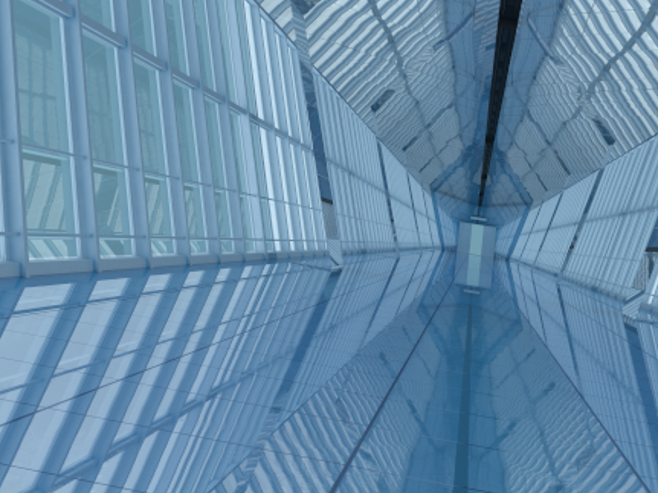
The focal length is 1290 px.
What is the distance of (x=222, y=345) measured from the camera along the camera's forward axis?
303 inches

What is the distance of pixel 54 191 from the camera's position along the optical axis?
27361 mm

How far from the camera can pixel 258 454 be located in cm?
458

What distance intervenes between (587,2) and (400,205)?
4456 centimetres

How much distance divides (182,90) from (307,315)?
810 inches

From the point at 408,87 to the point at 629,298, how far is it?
9270 millimetres

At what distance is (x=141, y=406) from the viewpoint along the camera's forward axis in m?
5.12

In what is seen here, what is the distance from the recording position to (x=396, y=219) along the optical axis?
199 ft

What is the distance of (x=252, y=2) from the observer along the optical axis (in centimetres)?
2271

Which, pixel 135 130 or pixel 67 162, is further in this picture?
pixel 67 162

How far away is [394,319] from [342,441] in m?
7.25

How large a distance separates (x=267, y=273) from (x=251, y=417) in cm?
1194

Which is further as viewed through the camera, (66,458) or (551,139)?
(551,139)

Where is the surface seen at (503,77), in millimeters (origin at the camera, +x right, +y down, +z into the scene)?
(3244, -3003, 24622)

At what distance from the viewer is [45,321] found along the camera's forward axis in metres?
7.43

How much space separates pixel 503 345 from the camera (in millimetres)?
11300

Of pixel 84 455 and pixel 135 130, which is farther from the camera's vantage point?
pixel 135 130

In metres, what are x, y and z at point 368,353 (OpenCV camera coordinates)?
(0.24, 0.60, 8.70)

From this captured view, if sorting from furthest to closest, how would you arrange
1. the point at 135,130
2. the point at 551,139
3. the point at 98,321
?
1. the point at 551,139
2. the point at 135,130
3. the point at 98,321

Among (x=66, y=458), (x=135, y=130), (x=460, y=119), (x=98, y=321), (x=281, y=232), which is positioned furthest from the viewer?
(x=460, y=119)

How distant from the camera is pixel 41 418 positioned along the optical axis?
14.9ft

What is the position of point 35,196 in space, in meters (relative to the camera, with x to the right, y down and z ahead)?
(-5.94, -0.97, 27.47)

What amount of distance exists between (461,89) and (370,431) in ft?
74.0
